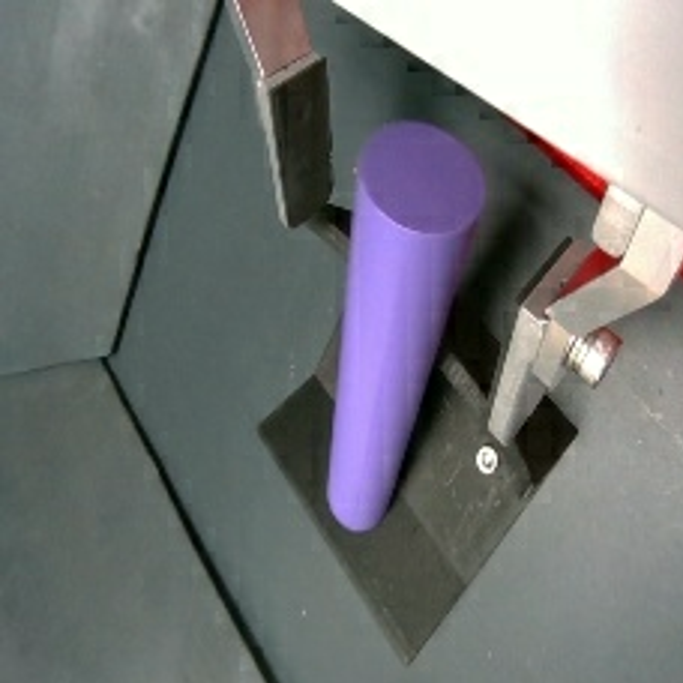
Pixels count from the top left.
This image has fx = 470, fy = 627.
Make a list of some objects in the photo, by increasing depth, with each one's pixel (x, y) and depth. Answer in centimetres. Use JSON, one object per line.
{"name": "purple cylinder", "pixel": [420, 193], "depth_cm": 11.4}
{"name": "black square base", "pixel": [459, 492], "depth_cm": 22.5}

